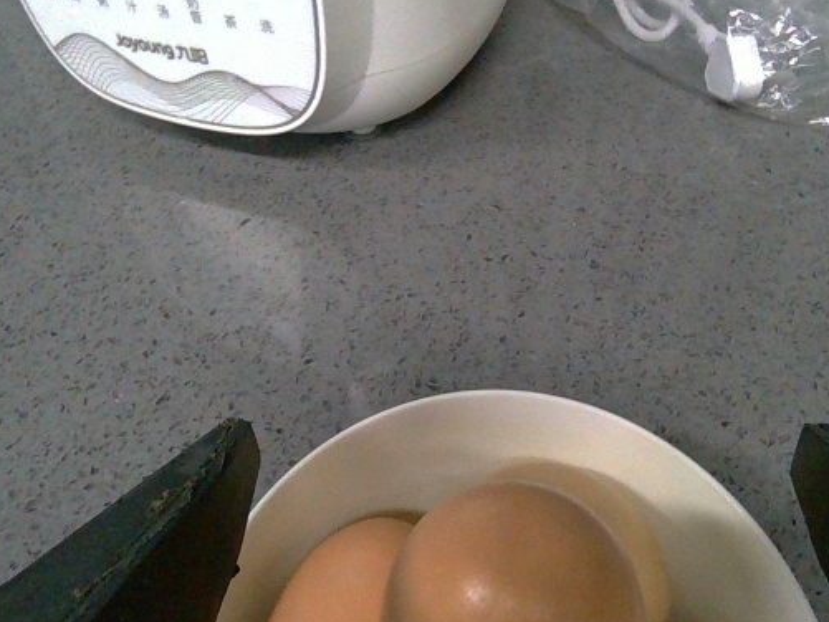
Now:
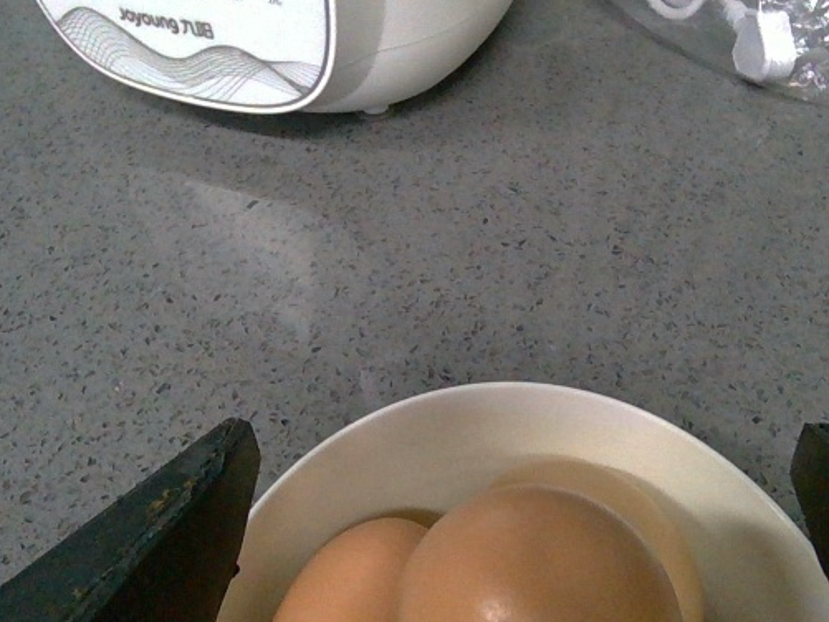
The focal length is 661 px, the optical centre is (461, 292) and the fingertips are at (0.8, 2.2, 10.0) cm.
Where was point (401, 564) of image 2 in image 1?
[389, 557]
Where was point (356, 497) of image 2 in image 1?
[347, 500]
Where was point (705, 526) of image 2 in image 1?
[672, 521]
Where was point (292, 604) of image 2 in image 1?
[288, 601]
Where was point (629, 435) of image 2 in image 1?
[603, 439]
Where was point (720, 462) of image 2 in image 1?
[686, 462]
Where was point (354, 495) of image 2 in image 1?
[345, 498]
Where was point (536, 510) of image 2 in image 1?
[513, 502]
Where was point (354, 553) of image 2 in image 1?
[346, 551]
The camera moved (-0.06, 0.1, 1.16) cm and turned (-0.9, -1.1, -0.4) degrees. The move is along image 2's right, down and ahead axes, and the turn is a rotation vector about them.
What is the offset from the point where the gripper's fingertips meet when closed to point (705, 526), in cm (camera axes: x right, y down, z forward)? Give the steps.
In image 1: (672, 521)
Lens distortion: small
With the camera's turn undone = (672, 521) rotated by (0.9, 1.1, 0.4) degrees = (683, 512)
Parallax in x = 683 − 705 = -22 px
Pixels from centre = 683 − 461 = 222 px
Depth = (focal length × move right − pixels from centre × move ahead) ÷ parallax = (661 × (-0.06) − 222 × 1.16) ÷ (-22) = (-39.66 − 257.52) ÷ (-22) = -297.18 ÷ (-22) = 13.5 cm
Right of the camera = (x − centre x) × depth ÷ focal length = (705 − 461) × 13.5 ÷ 661 = 5.0 cm
Down from the camera = (y − centre y) × depth ÷ focal length = (526 − 292) × 13.5 ÷ 661 = 4.8 cm
Offset = (right, down, depth) − fingertips = (5.0, 4.8, 13.5) − (0.8, 2.2, 10.0) = (4.2, 2.6, 3.5) cm
Would closing now pinch that exact spot? no
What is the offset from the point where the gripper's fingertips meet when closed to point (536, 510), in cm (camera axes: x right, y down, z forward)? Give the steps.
In image 1: (513, 502)
Lens distortion: small
With the camera's turn undone = (513, 502) rotated by (0.9, 1.1, 0.4) degrees = (524, 491)
Parallax in y = 491 − 510 = -19 px
Pixels from centre = 491 − 292 = 199 px
Depth = (focal length × move down − pixels from centre × move ahead) ÷ parallax = (661 × 0.1 − 199 × 1.16) ÷ (-19) = (66.1 − 230.84) ÷ (-19) = -164.74 ÷ (-19) = 8.7 cm
Right of the camera = (x − centre x) × depth ÷ focal length = (536 − 461) × 8.7 ÷ 661 = 1.0 cm
Down from the camera = (y − centre y) × depth ÷ focal length = (510 − 292) × 8.7 ÷ 661 = 2.9 cm
Offset = (right, down, depth) − fingertips = (1.0, 2.9, 8.7) − (0.8, 2.2, 10.0) = (0.2, 0.7, -1.3) cm
Would closing now pinch that exact spot? yes
